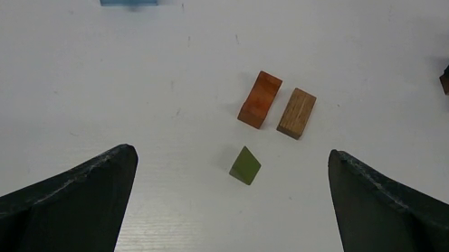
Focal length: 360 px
Which sideways move, left or right, gets the gripper away from the tan-brown rectangle at (297, 113)? Answer in JSON. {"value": "left"}
The orange-red arch at (260, 98) right or left of gripper? Answer in JSON. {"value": "right"}
